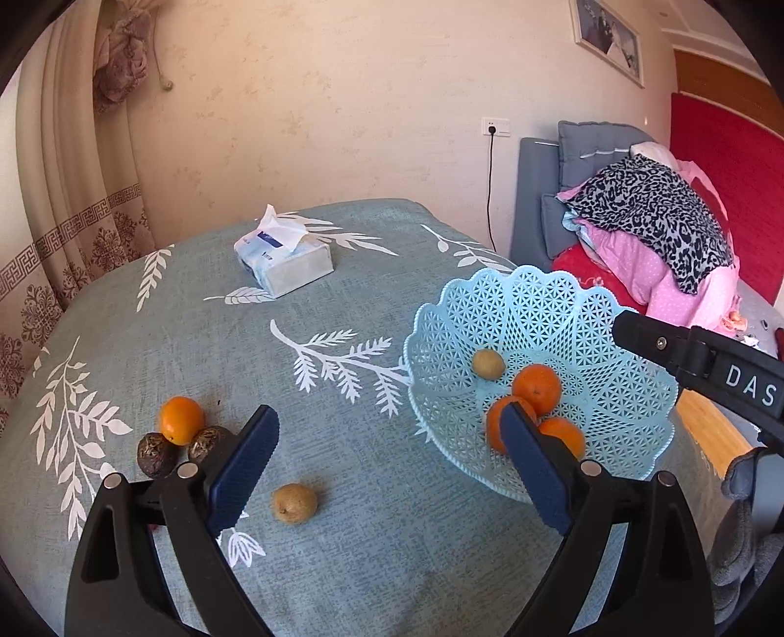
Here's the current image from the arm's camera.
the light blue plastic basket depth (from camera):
18.5 centimetres.
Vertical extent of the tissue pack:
5.6 centimetres.
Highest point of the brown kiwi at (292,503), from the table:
2.2 centimetres.
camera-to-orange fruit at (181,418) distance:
17.9 centimetres.
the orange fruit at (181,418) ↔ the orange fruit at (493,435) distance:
22.4 centimetres.
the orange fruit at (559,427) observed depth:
16.4 centimetres.
